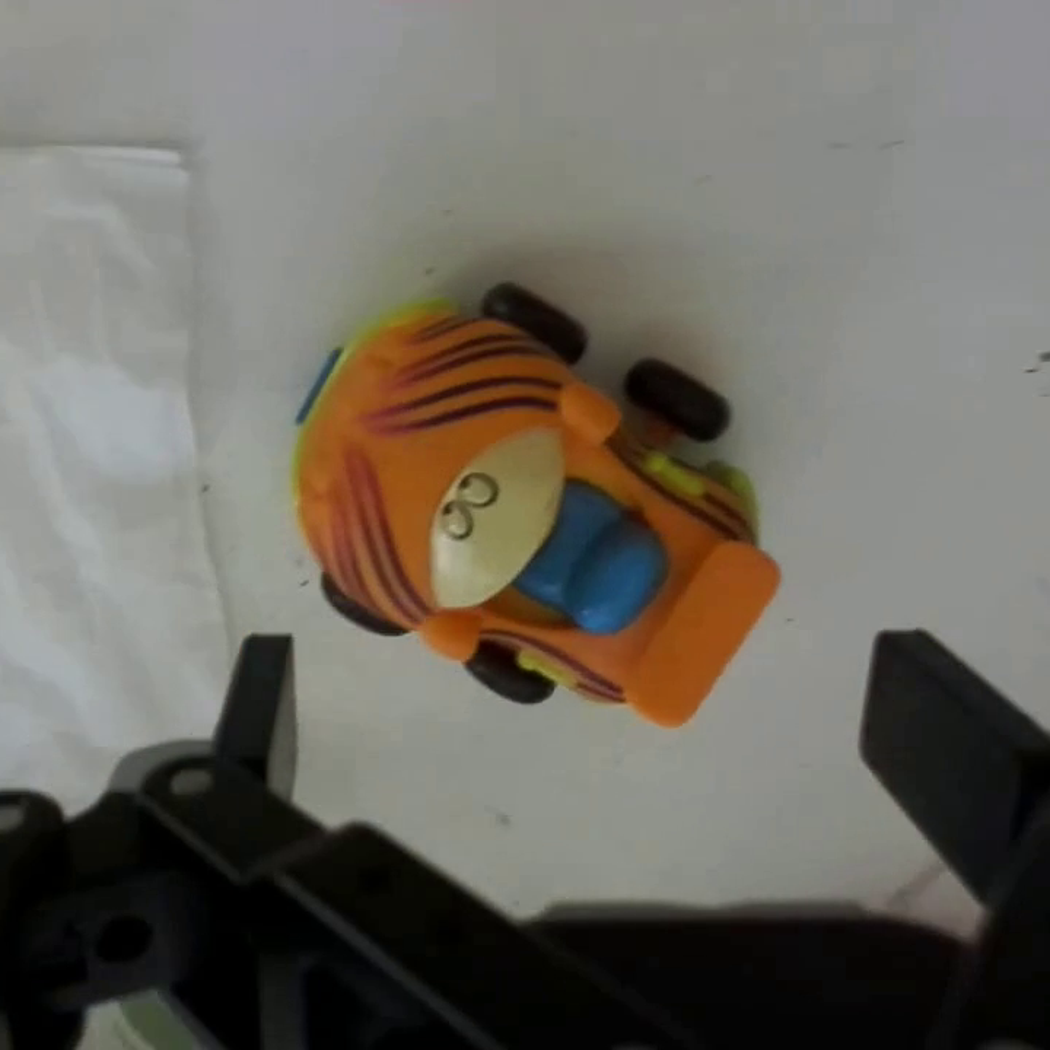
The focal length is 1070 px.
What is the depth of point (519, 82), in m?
0.276
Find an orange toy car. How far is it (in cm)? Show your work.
Position in the image: (512, 527)
Opposite edges: (313, 390), (755, 621)
Span in pixels = √((755 − 313)² + (621 − 390)²) = 499 px
Physical span ≈ 11.9 cm
Distance from the camera = focal length × physical span ÷ span in pixels = 1070 × 11.9 ÷ 499 = 25.5 cm
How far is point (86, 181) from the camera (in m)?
0.276
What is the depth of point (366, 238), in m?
0.283
